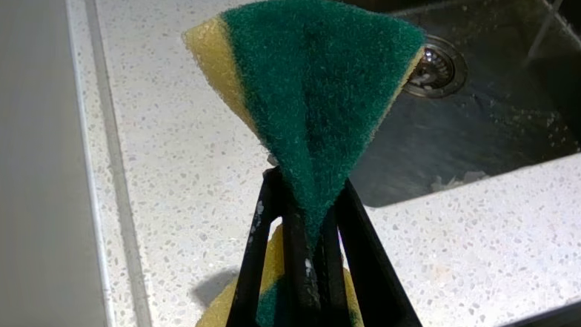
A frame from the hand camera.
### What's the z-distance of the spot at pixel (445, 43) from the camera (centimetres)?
The spot at pixel (445, 43) sits about 71.3 centimetres away.

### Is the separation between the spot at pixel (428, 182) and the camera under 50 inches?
yep

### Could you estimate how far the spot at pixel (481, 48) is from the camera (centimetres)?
It's about 70.7 centimetres away.

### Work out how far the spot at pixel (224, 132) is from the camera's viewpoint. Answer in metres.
Approximately 0.340 metres.

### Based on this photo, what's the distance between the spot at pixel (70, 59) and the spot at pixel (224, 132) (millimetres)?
111 millimetres or so.

